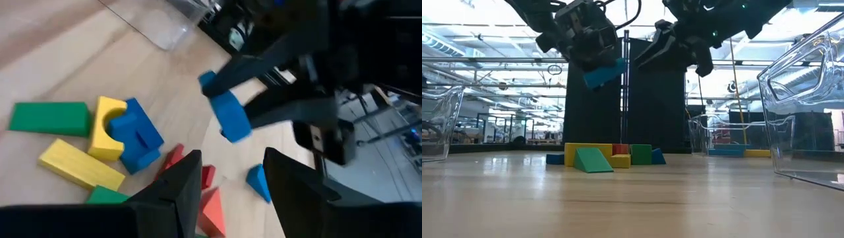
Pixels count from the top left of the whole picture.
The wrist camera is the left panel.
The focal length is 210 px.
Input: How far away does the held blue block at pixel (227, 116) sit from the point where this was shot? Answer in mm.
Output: It's about 126 mm away.
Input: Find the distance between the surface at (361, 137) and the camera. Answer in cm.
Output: I'd estimate 352.2 cm.
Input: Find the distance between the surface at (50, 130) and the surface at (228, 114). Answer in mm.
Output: Approximately 182 mm.
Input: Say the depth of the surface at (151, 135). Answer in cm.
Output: Its depth is about 25.2 cm.
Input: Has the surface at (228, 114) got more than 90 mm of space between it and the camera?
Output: Yep
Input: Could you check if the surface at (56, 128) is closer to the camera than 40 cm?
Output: Yep
